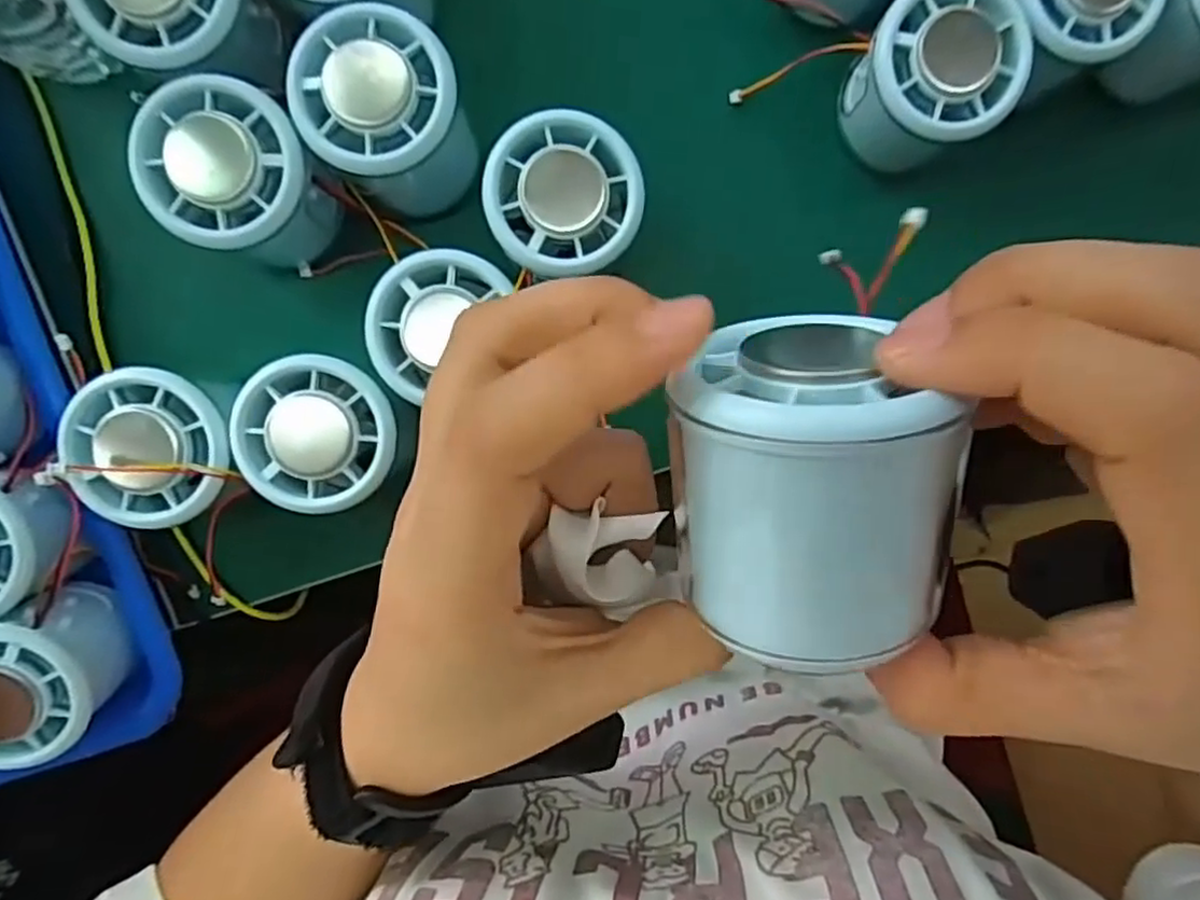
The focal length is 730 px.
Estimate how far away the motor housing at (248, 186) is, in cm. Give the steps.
Opposite edges: (142, 205), (339, 205)
Physical size ~ 7.5 cm
Size in pixels = 339 - 142 = 197 px
Distance = focal length * physical size / size in pixels = 730 * 7.5 / 197 = 27.8 cm
